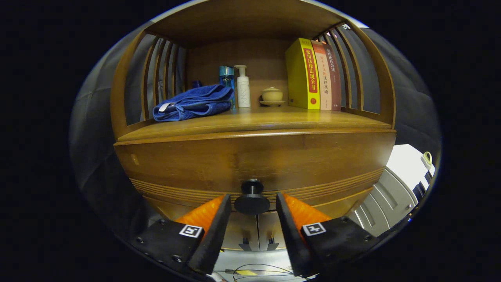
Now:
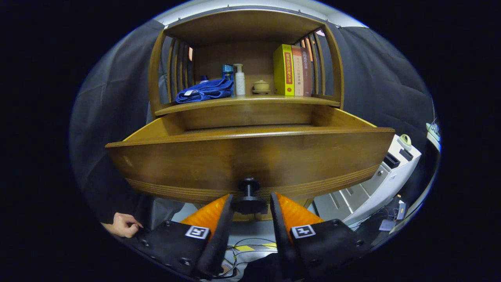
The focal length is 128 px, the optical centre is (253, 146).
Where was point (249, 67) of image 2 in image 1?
[255, 71]
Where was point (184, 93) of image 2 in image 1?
[160, 108]
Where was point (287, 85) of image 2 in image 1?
[310, 94]
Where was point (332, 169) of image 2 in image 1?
moved
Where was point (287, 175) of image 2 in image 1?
moved
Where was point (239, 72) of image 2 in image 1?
[242, 76]
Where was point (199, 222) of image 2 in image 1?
on the gripper
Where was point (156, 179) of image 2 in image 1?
moved
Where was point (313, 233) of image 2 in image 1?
on the gripper
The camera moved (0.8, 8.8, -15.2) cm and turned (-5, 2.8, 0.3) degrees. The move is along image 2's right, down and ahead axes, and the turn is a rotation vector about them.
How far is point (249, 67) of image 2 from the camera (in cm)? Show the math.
In image 1: (255, 71)
Lens distortion: too large to triangulate
Depth ≈ 54.4 cm
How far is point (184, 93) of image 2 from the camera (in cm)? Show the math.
In image 1: (160, 108)
Lens distortion: too large to triangulate
Depth ≈ 35.9 cm
